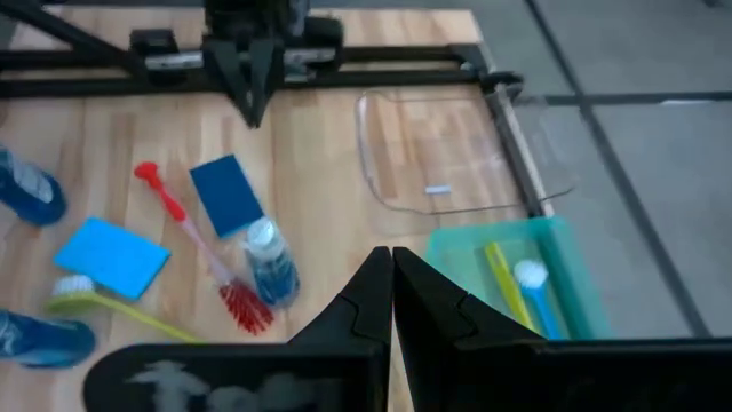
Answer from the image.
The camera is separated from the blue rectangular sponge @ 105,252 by 16.6 inches.
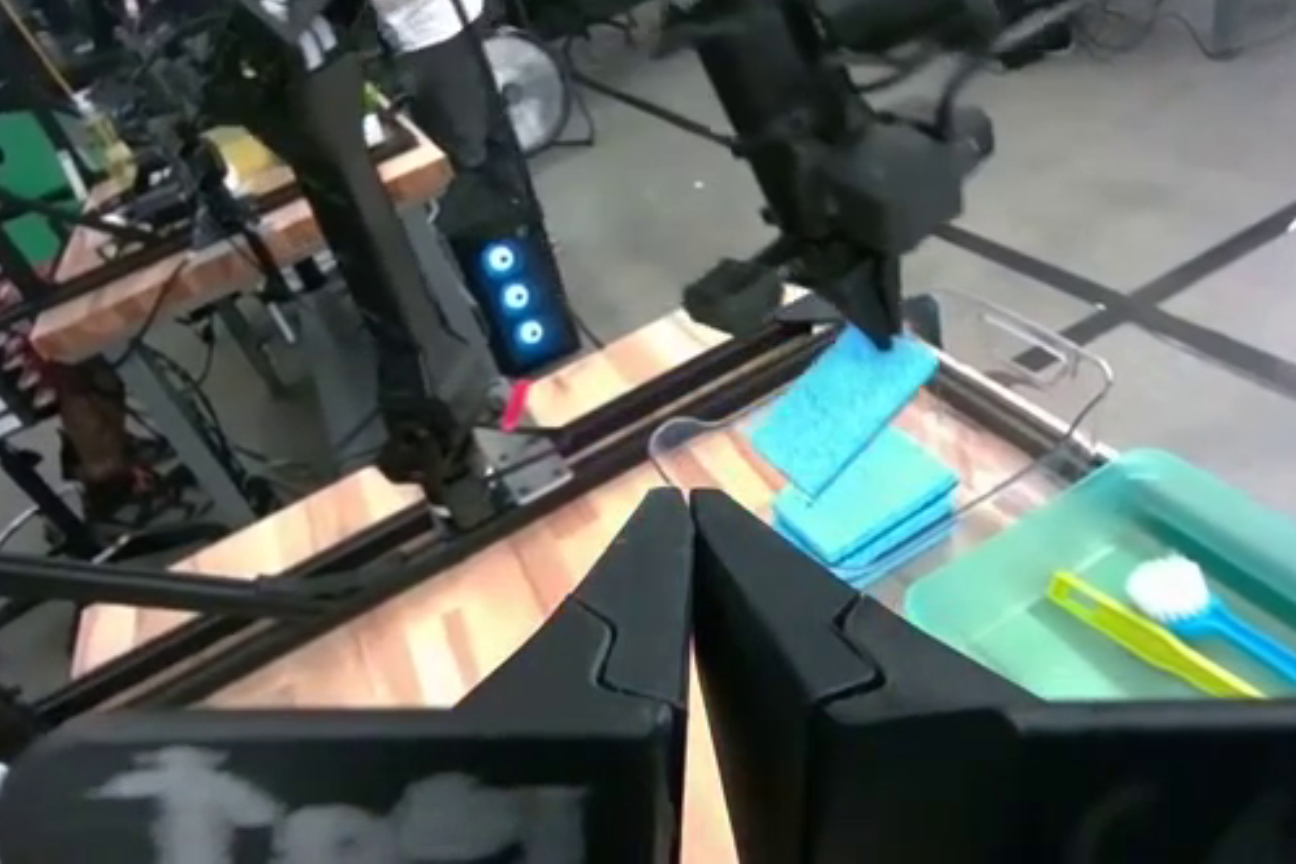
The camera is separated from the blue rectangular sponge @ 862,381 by 20.4 inches.
